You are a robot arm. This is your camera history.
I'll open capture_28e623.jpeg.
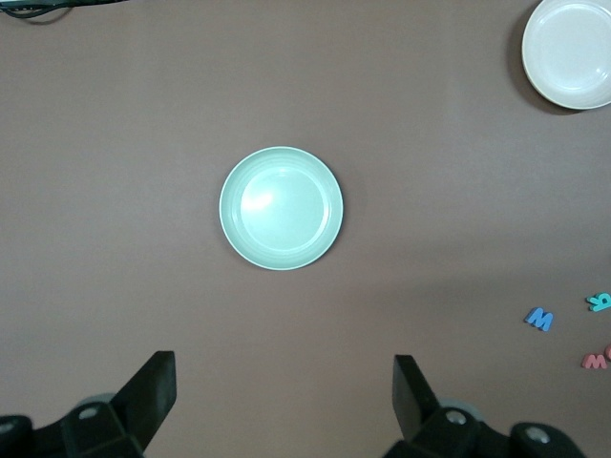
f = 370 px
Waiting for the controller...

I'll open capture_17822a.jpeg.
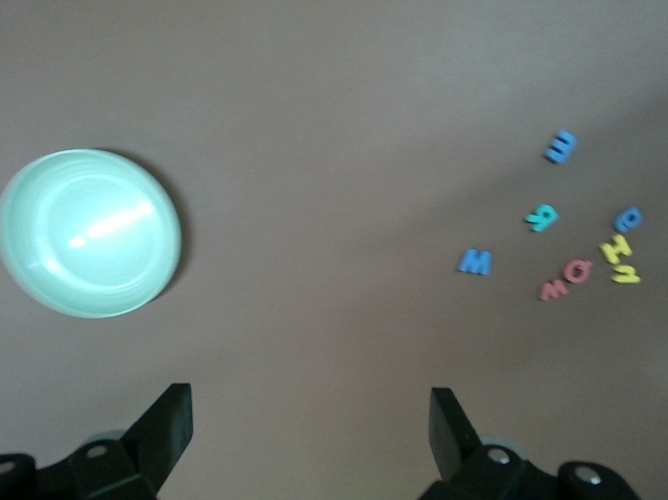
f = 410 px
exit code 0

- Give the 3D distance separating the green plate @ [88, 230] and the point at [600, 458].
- 80.4 centimetres
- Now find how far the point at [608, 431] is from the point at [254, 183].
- 64.1 centimetres
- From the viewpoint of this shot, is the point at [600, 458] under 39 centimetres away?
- no
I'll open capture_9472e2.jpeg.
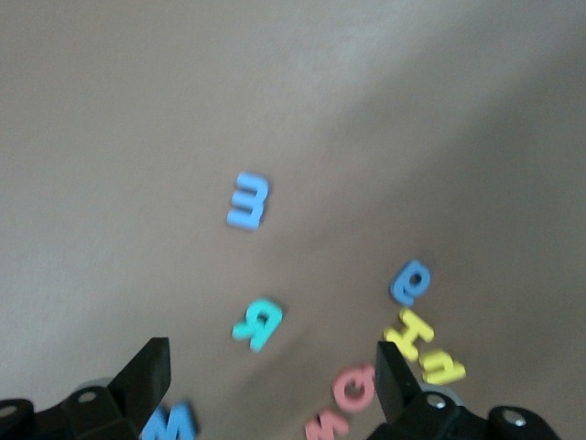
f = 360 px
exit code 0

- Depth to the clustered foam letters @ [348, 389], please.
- 28.7 centimetres
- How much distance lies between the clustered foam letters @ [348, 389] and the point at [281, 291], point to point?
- 9.9 centimetres
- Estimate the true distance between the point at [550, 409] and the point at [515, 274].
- 12.7 centimetres
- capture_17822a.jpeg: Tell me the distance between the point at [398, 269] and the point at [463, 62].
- 27.0 centimetres
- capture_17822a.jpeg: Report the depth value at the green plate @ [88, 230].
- 49.2 centimetres
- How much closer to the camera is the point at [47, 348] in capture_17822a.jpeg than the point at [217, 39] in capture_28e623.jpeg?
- 9.4 centimetres
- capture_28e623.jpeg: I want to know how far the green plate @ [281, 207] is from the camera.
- 62.1 centimetres
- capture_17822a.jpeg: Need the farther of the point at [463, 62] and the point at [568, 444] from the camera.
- the point at [568, 444]
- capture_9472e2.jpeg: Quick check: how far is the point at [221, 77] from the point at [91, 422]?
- 23.0 centimetres
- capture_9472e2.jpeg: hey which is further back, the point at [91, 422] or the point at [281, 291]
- the point at [281, 291]
